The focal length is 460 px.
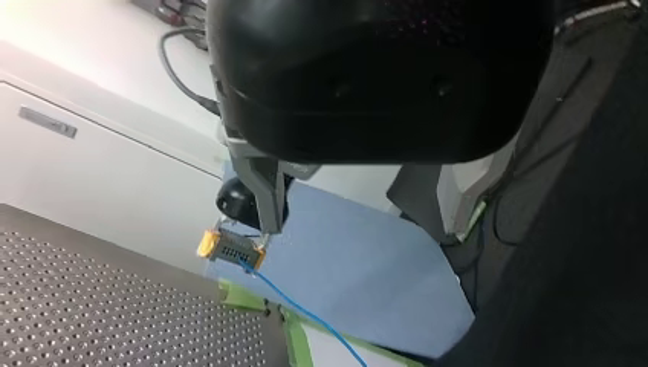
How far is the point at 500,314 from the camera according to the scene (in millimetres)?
837

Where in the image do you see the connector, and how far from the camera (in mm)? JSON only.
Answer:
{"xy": [231, 248], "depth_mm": 463}

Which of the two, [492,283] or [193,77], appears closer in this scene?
[492,283]

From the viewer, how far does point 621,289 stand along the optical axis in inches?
26.84

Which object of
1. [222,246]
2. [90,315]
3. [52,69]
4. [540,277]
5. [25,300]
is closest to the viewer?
[222,246]

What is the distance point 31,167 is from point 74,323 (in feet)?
2.338

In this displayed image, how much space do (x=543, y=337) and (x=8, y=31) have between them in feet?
4.435

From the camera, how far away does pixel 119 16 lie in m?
1.221

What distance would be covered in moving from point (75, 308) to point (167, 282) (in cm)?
16.1

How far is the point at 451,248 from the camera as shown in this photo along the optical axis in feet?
4.338

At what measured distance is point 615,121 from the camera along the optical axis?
0.786m

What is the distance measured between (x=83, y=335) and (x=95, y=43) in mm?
939

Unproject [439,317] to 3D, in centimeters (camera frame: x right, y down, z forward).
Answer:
(25.1, 27.1, 105.9)

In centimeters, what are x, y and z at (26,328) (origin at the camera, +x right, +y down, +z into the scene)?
(-32.2, 13.8, 49.5)

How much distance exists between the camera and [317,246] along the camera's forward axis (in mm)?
1066

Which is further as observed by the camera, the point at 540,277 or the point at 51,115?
the point at 51,115

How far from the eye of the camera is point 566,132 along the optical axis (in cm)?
111.6

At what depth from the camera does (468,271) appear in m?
1.227
